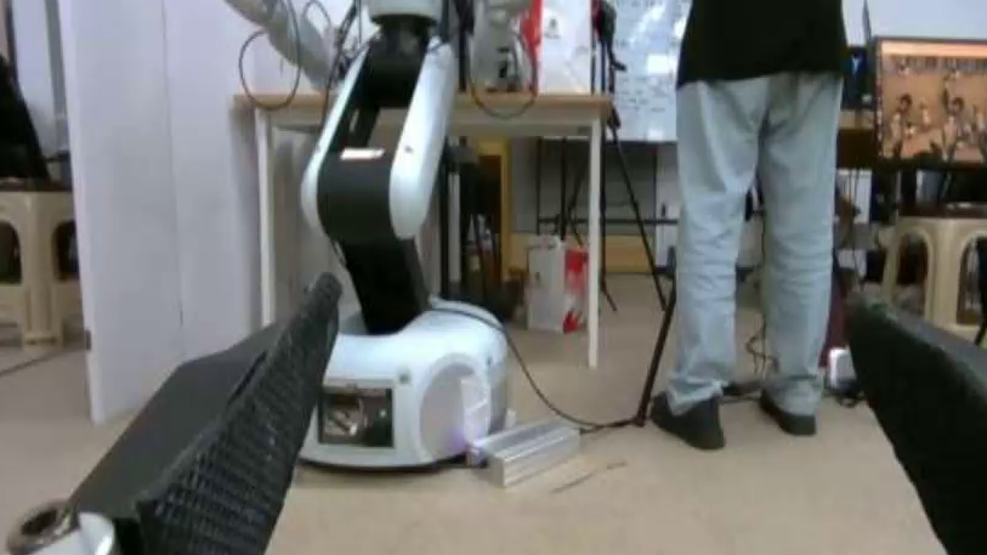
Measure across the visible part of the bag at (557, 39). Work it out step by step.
Real span ~ 22.5 cm
Opposite edges: (526, 39), (593, 39)
Apparent span = 593 - 526 = 67 px
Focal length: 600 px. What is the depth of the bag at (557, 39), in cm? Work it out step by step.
Depth = focal length * real span / apparent span = 600 * 22.5 / 67 = 201.5 cm
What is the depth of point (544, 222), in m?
3.481
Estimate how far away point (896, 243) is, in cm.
184.0
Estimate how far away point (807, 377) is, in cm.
138.2
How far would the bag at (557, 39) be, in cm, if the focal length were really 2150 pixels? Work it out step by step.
Depth = focal length * real span / apparent span = 2150 * 22.5 / 67 = 722.0 cm
